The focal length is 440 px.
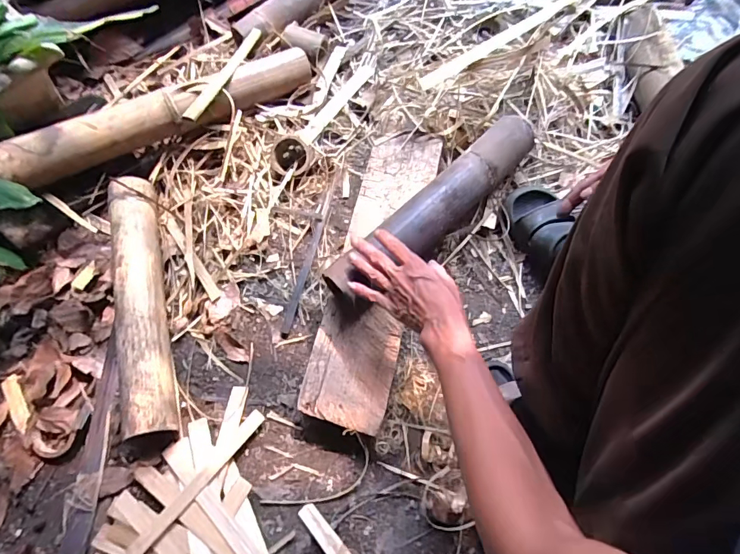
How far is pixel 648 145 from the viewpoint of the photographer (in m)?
0.233

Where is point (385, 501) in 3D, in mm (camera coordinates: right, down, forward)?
(21, 307, 601)

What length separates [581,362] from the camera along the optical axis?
351 millimetres

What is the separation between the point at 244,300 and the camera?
71.5cm

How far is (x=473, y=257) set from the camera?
74.5 cm

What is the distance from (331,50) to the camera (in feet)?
3.056

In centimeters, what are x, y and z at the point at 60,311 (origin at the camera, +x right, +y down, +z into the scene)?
(-51.5, 5.8, 73.6)

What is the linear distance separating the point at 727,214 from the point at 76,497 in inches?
30.21

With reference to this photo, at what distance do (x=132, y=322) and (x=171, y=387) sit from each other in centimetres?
11.2

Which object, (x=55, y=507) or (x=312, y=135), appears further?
(x=312, y=135)

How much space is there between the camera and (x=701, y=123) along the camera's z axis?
216 mm

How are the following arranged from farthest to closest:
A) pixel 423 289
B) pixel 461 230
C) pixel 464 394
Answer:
pixel 461 230
pixel 423 289
pixel 464 394

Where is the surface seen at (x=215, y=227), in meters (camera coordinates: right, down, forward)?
(-0.273, -0.087, 0.778)

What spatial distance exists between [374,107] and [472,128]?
0.649 ft

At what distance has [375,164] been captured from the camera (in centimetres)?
76.0

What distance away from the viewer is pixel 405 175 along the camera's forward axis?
2.448ft

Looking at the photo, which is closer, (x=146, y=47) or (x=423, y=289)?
(x=423, y=289)

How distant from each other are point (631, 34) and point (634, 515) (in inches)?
34.09

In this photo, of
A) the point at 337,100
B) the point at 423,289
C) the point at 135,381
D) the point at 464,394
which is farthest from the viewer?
the point at 337,100

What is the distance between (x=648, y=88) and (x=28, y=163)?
105.2 cm

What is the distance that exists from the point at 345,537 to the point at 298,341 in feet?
0.910

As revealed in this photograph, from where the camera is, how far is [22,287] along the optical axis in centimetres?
76.2
